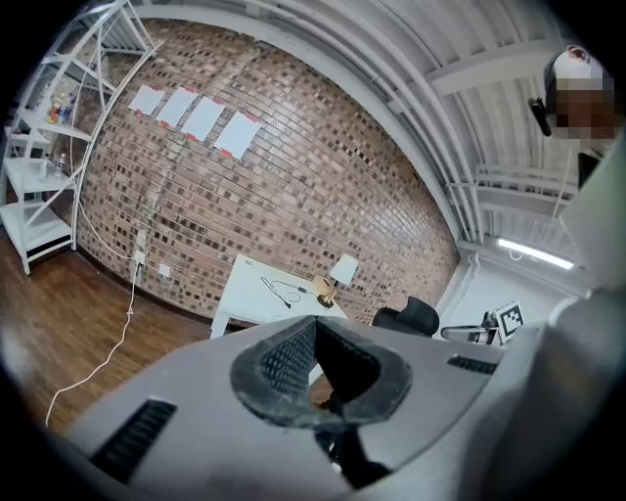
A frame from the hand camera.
Can you see whether the point at (313, 218) or the point at (382, 213) is farther from the camera?
=> The point at (382, 213).
Can you see whether the point at (308, 274) or the point at (263, 237) is farther from the camera?
=> The point at (308, 274).
Can you see whether the point at (204, 198) or the point at (341, 185) is farther from the camera?
=> The point at (341, 185).
How far apart are the point at (397, 117) and the point at (382, 213) in real space, point to point? Round it.
=> 107 cm.
Please tell me the depth of the point at (397, 117) as seen from the camera. Round it.
=> 114 cm.
Distance, the point at (313, 218) to the point at (263, 237)? Round it.
=> 41 cm.
